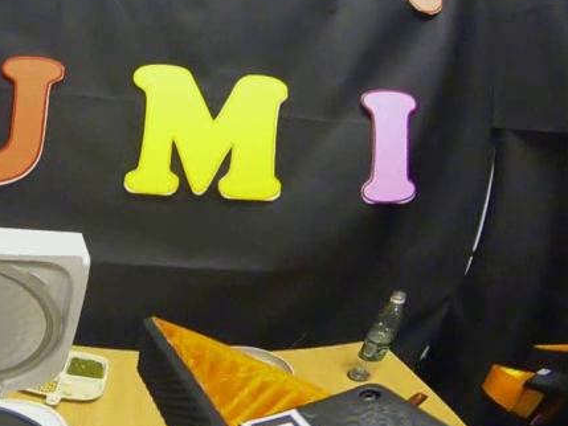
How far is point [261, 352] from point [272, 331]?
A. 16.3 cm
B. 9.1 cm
A
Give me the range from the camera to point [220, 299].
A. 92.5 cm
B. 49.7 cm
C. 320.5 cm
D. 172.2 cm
A
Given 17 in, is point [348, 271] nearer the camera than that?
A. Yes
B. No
B
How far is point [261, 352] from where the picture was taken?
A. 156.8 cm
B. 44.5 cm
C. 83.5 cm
C
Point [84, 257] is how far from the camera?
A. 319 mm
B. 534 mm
A
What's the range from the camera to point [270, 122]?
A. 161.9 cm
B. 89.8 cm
B
